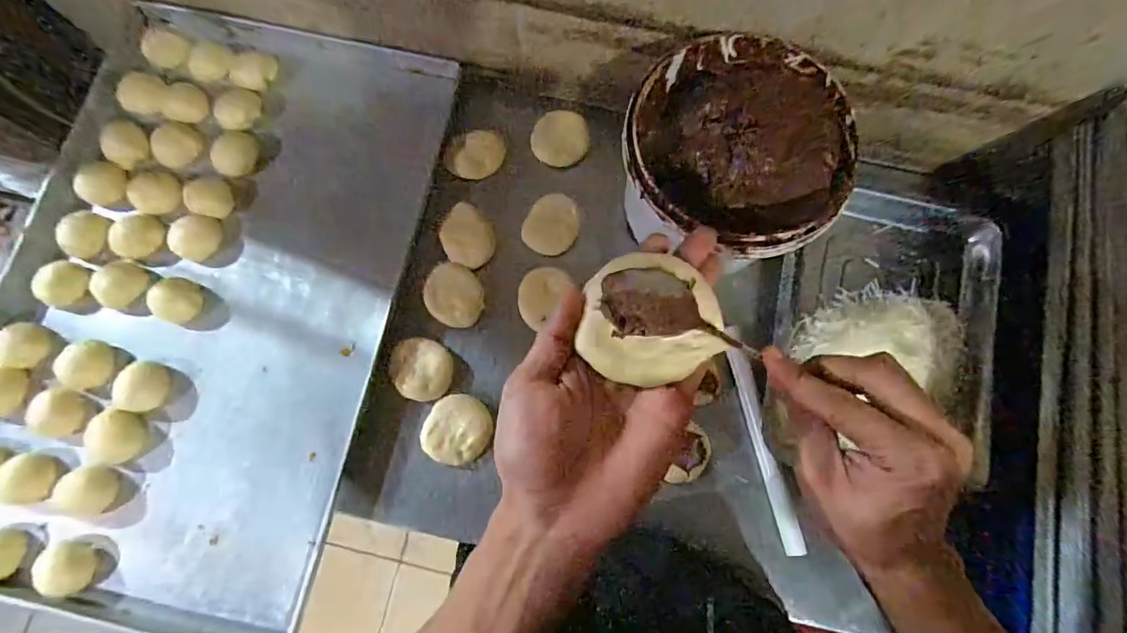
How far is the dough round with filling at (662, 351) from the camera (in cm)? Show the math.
Edge pixels: (574, 346), (731, 346)
True size ≈ 8.0 cm
Apparent size = 731 − 574 = 157 px
Focal length ≈ 530 px
Depth = focal length × true size / apparent size = 530 × 8.0 / 157 = 27.0 cm
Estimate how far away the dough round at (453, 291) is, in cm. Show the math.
Edge pixels: (452, 262), (452, 328)
True size ≈ 7.8 cm
Apparent size = 328 − 262 = 66 px
Depth = focal length × true size / apparent size = 530 × 7.8 / 66 = 62.6 cm
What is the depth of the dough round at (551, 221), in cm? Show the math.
Edge pixels: (551, 193), (551, 256)
True size ≈ 7.7 cm
Apparent size = 256 − 193 = 63 px
Depth = focal length × true size / apparent size = 530 × 7.7 / 63 = 64.8 cm
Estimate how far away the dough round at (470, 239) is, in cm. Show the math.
Edge pixels: (466, 202), (466, 267)
True size ≈ 7.9 cm
Apparent size = 267 − 202 = 65 px
Depth = focal length × true size / apparent size = 530 × 7.9 / 65 = 64.4 cm
